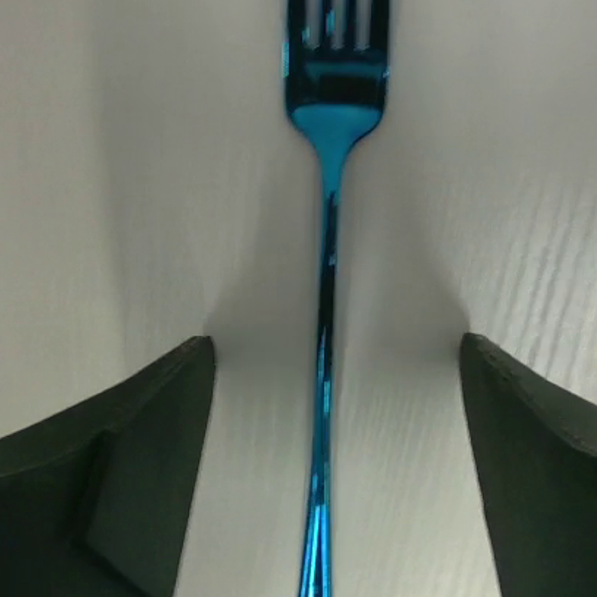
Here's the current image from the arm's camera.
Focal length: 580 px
Quick check: fingertips to the fork @ (x=335, y=82), along the approach axis, how far? I need it in cm. Number only.
3

